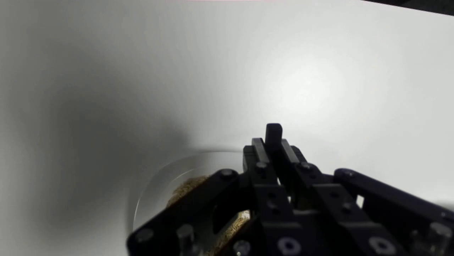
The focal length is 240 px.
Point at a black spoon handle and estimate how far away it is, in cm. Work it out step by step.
Location: (273, 130)
Opposite edges: (271, 153), (274, 123)
Size in the image = √((274 − 271)² + (153 − 123)²) = 30 px
True size ≈ 2.0 cm
Distance from the camera = focal length × true size / size in the image = 240 × 2.0 / 30 = 16.0 cm
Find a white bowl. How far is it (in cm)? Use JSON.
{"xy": [151, 190], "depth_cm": 28.0}
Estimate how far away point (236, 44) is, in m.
0.29
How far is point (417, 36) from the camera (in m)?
0.30
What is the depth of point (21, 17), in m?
0.27
